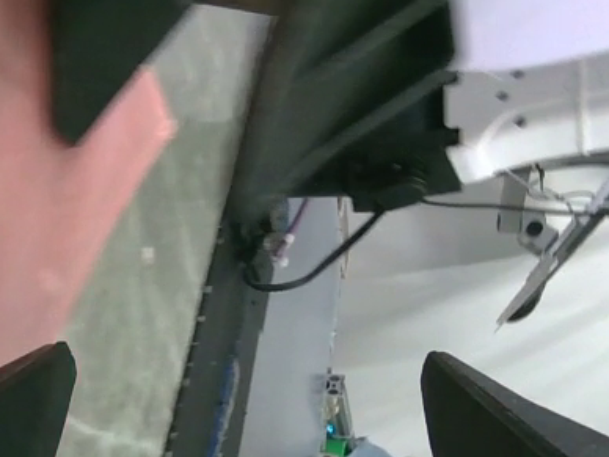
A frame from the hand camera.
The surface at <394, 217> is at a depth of 1140 millimetres.
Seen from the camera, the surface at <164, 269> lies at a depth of 307 millimetres.
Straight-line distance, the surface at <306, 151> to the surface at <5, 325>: 107 millimetres.
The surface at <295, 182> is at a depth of 172 millimetres.
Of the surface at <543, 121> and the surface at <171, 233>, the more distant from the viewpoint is the surface at <543, 121>.
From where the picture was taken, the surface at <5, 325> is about 183 millimetres away.
